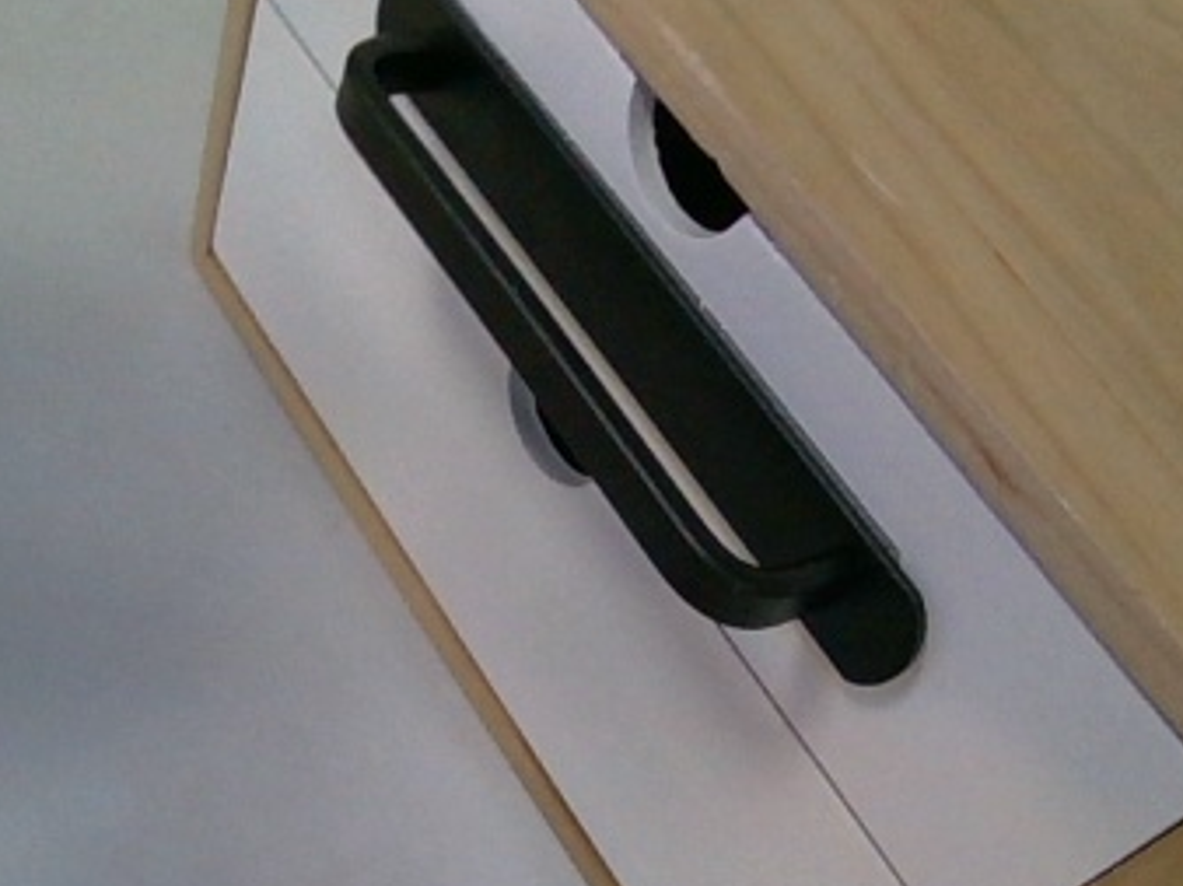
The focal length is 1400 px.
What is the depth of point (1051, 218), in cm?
28.8
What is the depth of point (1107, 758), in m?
0.246
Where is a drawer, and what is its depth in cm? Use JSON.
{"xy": [1006, 768], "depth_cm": 26.4}
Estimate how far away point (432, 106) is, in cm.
31.9
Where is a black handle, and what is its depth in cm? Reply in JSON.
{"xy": [533, 243], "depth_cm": 30.4}
